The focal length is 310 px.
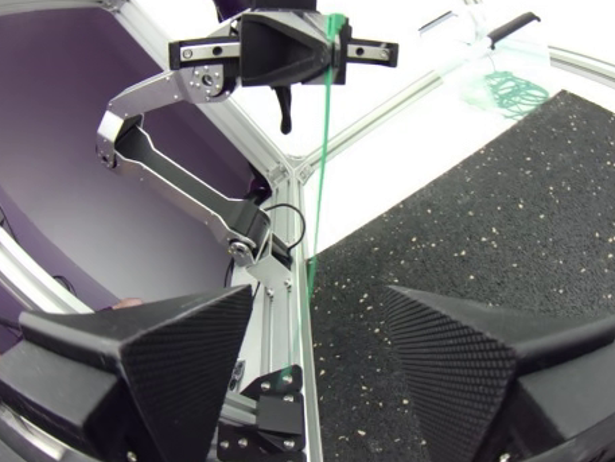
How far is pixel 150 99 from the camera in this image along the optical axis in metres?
0.323

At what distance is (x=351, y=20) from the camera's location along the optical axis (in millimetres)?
634

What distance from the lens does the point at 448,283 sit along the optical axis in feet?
1.113

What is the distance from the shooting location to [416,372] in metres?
0.088

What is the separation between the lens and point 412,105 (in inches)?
28.24

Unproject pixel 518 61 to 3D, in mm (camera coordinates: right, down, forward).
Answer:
(352, -280, 363)

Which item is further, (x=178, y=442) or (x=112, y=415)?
(x=178, y=442)

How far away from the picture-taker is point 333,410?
1.072 ft

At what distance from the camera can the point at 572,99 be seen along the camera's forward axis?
1.109ft

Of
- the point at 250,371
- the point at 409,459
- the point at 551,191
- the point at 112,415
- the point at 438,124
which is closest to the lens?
the point at 112,415

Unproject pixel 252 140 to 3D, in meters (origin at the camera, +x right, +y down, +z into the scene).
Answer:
(-0.149, -0.239, 0.784)

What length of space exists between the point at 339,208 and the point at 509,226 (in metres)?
0.362

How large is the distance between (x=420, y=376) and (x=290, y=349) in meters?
0.355

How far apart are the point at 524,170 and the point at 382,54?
302 millimetres

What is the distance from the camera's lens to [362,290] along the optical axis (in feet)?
1.410

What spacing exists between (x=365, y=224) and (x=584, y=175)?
0.366 meters

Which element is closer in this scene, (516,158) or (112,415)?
(112,415)
